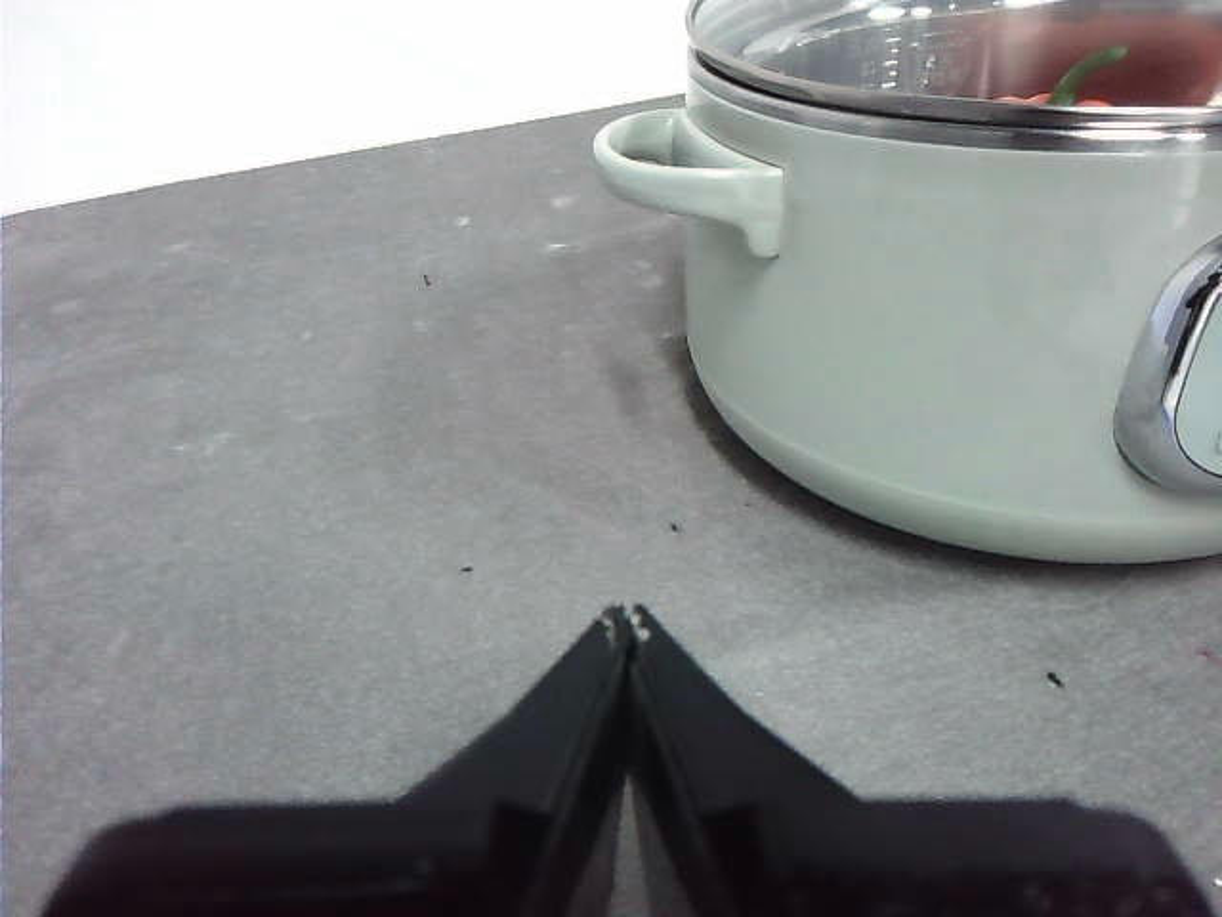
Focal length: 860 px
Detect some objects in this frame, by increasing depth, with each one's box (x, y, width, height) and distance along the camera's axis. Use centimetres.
pale green slow cooker: [594, 0, 628, 562]; 20.8 cm
green chili pepper: [1048, 46, 80, 61]; 33.7 cm

